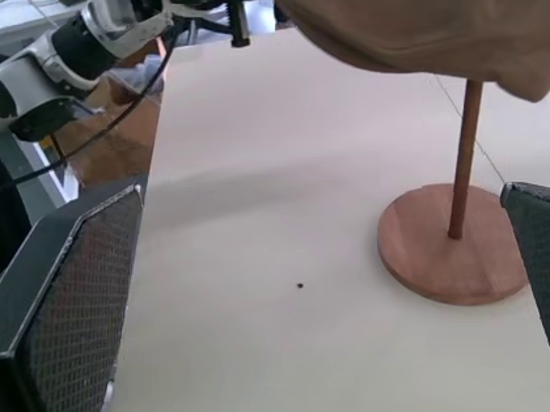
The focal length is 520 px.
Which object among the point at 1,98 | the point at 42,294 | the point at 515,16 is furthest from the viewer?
the point at 1,98

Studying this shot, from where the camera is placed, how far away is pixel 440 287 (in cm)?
44.6

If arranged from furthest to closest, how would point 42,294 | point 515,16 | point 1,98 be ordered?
point 1,98
point 515,16
point 42,294

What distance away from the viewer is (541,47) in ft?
1.03

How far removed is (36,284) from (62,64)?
43.5 centimetres

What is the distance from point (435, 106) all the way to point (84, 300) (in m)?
0.64

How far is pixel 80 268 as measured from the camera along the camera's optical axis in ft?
0.23

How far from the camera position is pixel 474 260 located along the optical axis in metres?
0.46

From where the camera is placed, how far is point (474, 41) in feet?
1.02

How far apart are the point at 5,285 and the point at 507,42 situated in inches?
12.61

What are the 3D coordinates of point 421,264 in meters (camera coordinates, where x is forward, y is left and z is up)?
(0.465, -0.128, -0.051)

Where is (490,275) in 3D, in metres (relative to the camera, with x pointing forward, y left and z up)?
(0.447, -0.180, -0.058)

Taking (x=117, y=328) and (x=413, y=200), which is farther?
(x=413, y=200)

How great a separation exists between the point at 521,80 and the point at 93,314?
0.32 metres

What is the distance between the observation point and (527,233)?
0.10m

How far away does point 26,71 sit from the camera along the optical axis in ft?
1.46

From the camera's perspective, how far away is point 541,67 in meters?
0.32

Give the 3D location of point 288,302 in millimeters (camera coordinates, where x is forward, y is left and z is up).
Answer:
(465, -12, -85)

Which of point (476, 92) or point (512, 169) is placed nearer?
point (476, 92)

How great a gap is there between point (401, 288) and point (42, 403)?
42.5cm

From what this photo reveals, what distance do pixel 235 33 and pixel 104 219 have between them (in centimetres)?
36.3

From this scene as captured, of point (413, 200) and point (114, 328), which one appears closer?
point (114, 328)

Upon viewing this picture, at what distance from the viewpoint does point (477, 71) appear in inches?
12.58
